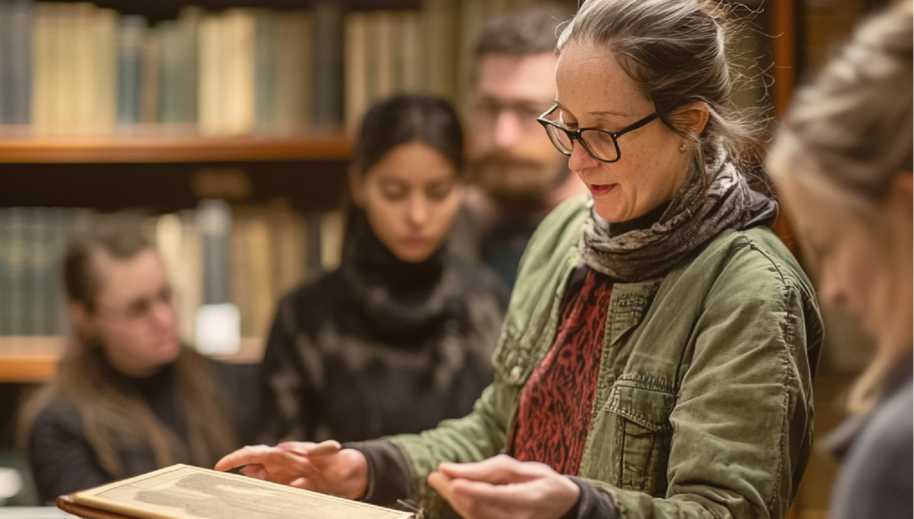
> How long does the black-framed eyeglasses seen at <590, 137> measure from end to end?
My estimate is 0.15m.
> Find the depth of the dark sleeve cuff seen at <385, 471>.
It's roughly 2.11m from the lens.
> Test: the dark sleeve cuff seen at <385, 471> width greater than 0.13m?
No.
